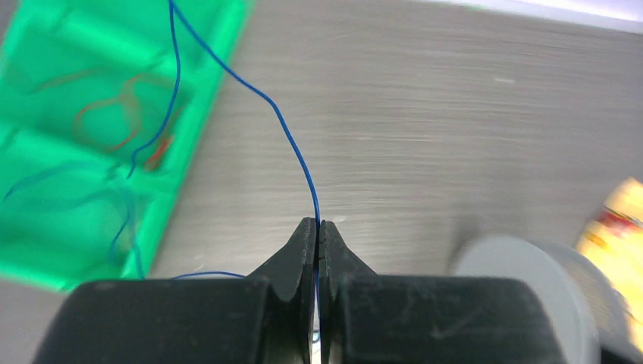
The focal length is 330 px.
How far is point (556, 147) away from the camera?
21.62 inches

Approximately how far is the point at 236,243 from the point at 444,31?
43.4 centimetres

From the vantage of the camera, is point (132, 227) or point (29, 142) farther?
point (132, 227)

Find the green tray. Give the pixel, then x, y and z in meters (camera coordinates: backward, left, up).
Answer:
(189, 143), at (-0.375, 0.152, 0.046)

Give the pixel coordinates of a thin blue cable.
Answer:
[282, 121]

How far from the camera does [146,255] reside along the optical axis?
366 mm

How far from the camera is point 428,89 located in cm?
48.9

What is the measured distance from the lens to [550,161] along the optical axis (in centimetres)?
54.7

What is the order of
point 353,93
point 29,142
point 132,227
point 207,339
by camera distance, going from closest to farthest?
point 207,339, point 29,142, point 132,227, point 353,93

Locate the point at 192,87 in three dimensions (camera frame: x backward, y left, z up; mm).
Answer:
(-366, 145, 108)

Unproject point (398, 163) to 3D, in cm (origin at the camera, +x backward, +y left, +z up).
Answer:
(-47.9, -11.3, 3.0)

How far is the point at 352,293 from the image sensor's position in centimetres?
3.5

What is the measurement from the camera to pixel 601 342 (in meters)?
0.343

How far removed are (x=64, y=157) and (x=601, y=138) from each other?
0.789 m

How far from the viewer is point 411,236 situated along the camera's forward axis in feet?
1.595

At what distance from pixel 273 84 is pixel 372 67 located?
14.5 centimetres

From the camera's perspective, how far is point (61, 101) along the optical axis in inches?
14.39

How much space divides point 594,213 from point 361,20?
0.523 m

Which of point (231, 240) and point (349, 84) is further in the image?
point (349, 84)
